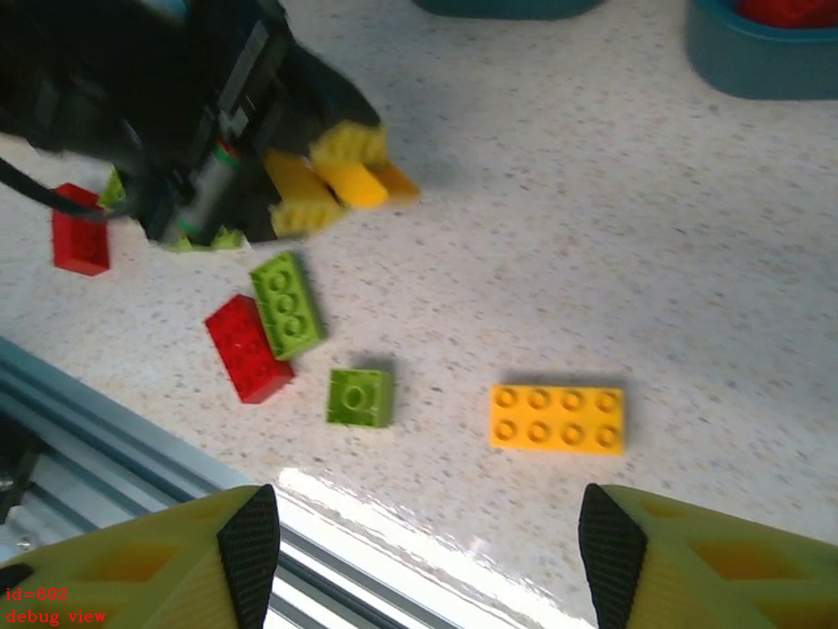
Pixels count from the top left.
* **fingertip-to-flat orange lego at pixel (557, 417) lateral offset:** 0.064 meters right.
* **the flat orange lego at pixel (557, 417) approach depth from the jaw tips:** 0.135 meters.
